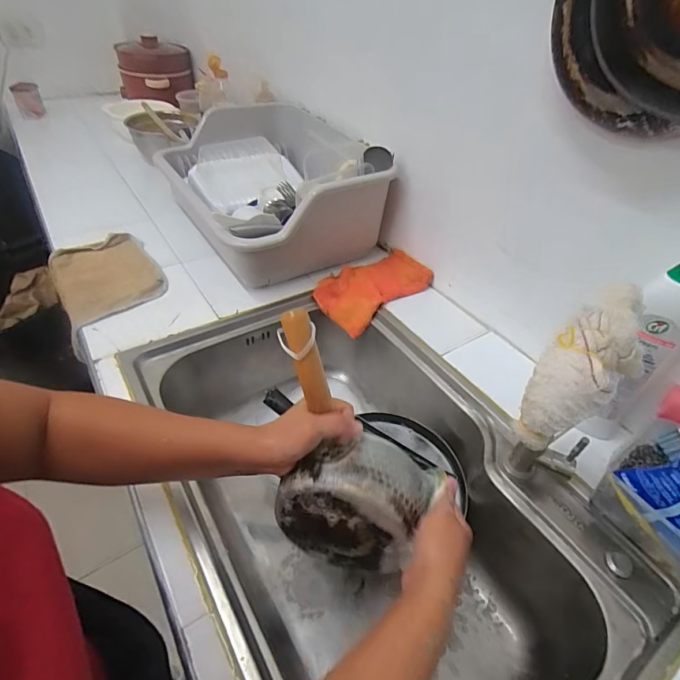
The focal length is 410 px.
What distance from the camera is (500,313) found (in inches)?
27.91

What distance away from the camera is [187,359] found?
0.674 meters

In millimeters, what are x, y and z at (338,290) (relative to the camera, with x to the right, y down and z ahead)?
(-3, -96, 790)

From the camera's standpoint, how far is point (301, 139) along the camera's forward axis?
96.1 cm

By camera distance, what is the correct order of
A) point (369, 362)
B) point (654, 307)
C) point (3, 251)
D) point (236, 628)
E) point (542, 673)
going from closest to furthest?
point (236, 628) < point (654, 307) < point (542, 673) < point (369, 362) < point (3, 251)

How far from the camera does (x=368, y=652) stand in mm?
310

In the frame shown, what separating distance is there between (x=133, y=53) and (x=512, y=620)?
77.05 inches

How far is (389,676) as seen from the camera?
0.293 m

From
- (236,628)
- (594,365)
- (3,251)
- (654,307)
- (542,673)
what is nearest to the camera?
(594,365)

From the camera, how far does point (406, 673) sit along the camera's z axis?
0.966 ft

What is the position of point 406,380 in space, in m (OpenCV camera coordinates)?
(0.130, 0.079, 0.811)

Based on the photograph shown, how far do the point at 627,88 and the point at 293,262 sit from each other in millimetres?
540

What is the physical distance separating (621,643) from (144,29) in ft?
6.682

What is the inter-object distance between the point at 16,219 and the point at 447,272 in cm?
139.5

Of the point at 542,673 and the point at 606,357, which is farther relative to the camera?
the point at 542,673

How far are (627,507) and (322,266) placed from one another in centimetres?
61.3

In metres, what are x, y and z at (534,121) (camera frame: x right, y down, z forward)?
(0.263, -0.295, 0.556)

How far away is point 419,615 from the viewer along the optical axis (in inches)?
12.88

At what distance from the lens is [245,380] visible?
2.505ft

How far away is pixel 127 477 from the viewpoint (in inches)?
15.25

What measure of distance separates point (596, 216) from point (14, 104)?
1805mm

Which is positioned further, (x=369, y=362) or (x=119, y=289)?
(x=369, y=362)

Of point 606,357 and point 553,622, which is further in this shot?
point 553,622
